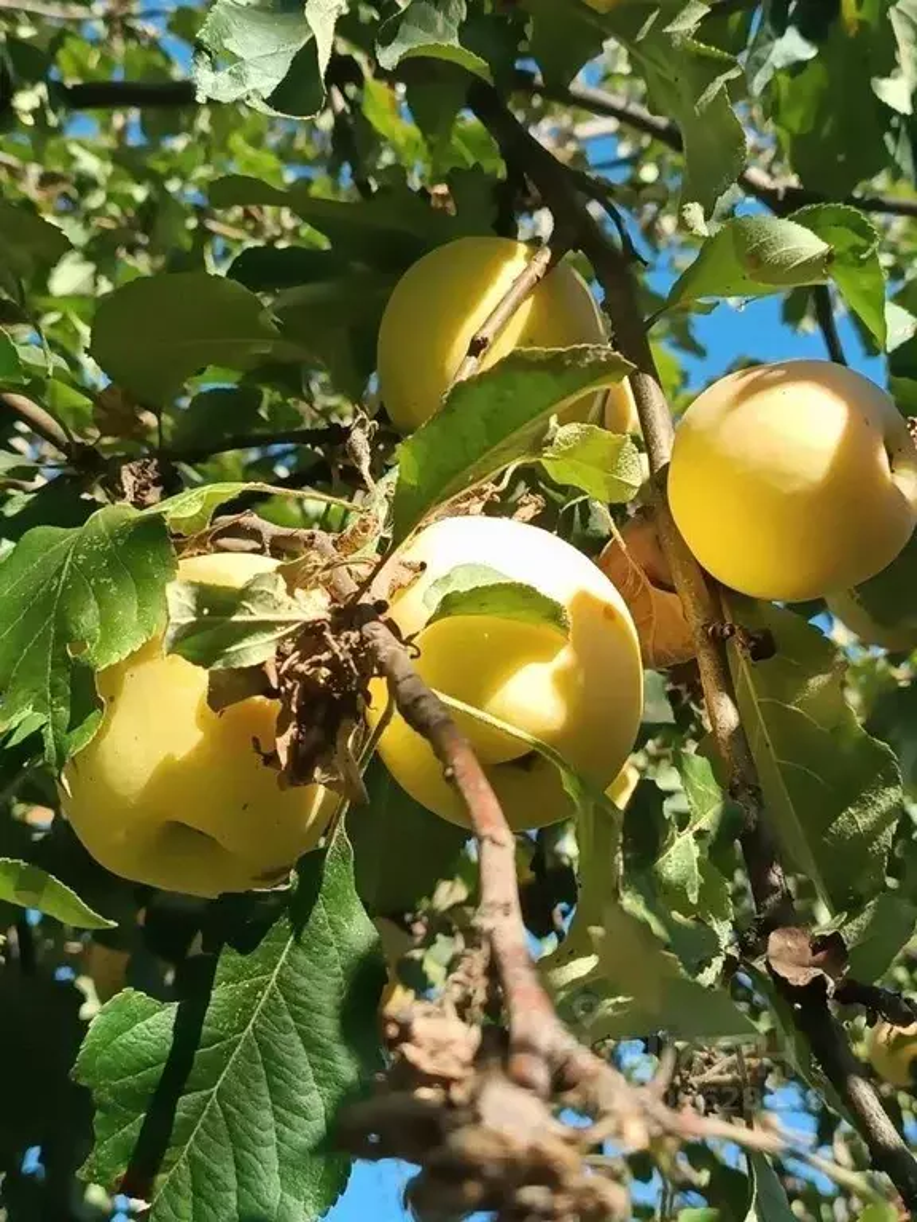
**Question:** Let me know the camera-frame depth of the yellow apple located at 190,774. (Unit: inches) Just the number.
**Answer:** 17.9

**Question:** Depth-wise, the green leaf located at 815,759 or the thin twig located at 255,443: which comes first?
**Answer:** green leaf

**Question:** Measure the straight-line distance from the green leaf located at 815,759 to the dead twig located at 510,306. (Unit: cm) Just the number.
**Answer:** 13.3

